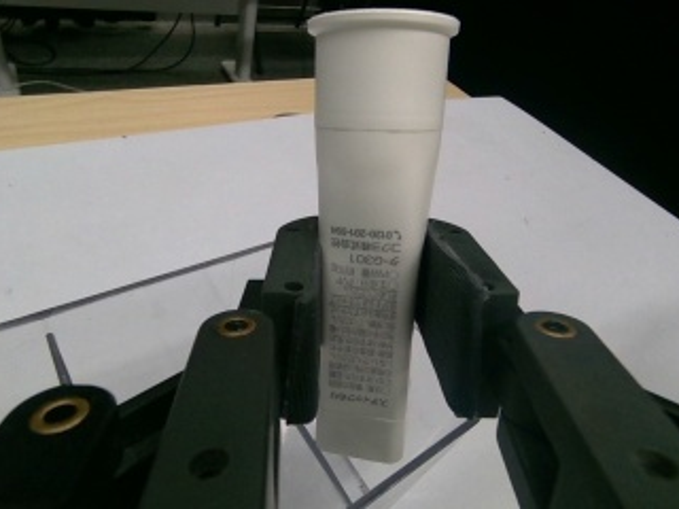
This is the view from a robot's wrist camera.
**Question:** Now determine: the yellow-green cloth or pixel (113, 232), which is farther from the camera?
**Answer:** Yellow-green cloth not visible

**Question:** Pick the nearer of pixel (599, 181) and pixel (395, 39).
**Answer:** Pixel (395, 39)

**Question:** Could you figure out which of the white tube and pixel (262, 109) is farther away?
**Answer:** Pixel (262, 109)

